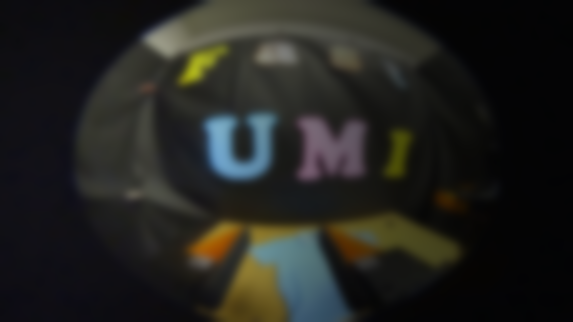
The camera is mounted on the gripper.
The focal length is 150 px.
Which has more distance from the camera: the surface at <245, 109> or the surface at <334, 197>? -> the surface at <334, 197>
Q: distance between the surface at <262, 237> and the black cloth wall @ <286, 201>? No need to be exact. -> 231 mm
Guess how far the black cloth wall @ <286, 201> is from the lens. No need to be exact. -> 660 mm
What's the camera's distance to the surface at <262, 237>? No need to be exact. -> 588 mm
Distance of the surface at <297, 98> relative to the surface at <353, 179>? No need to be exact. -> 509 mm
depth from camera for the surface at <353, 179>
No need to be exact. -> 644 mm
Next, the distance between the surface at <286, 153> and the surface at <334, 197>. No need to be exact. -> 338 mm
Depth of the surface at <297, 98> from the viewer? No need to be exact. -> 576 mm
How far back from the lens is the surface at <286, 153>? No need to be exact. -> 615 mm
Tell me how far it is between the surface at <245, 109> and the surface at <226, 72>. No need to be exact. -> 287 mm
